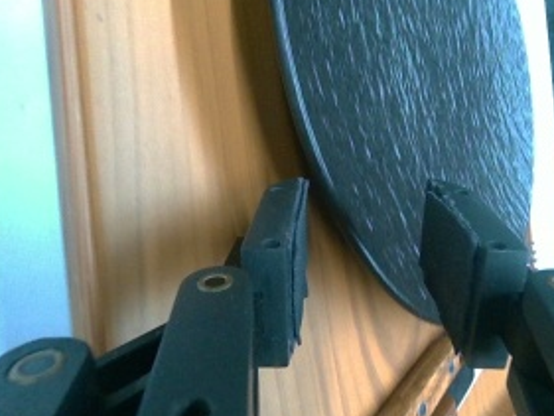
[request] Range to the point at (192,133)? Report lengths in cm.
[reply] Somewhere near 10.5cm.
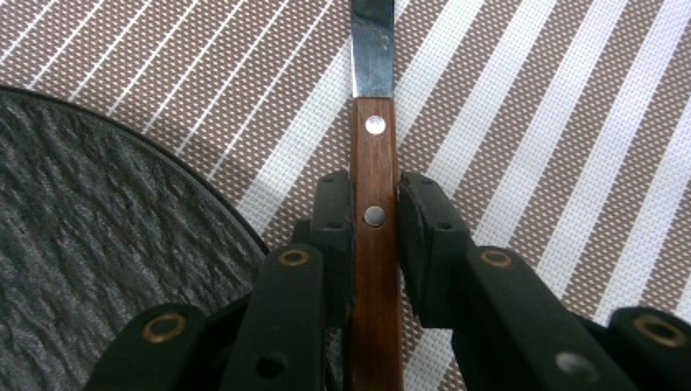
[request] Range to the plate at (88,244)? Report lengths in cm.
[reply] Somewhere near 9.2cm.
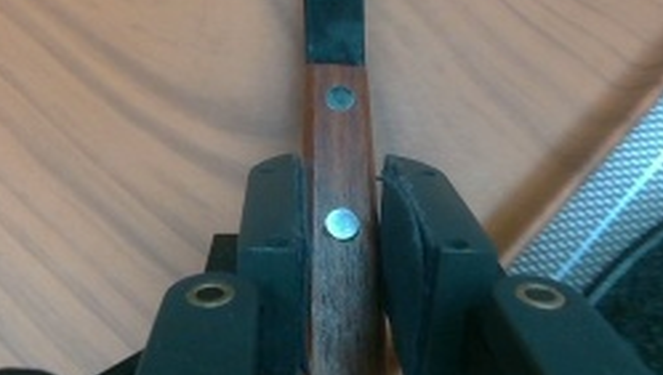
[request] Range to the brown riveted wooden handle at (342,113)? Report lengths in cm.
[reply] Somewhere near 11.2cm.
